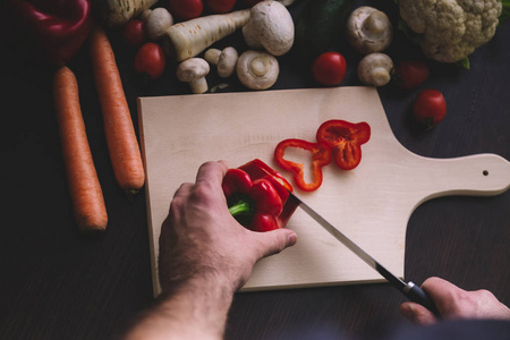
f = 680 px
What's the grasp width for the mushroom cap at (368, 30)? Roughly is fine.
About 2 in.

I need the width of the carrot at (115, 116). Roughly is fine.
About 1 in.

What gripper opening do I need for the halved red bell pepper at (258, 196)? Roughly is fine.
About 3 in.

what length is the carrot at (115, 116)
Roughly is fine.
About 7 in.

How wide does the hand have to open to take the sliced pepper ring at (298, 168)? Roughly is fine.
About 2 in.

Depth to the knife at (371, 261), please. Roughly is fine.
About 28 in.

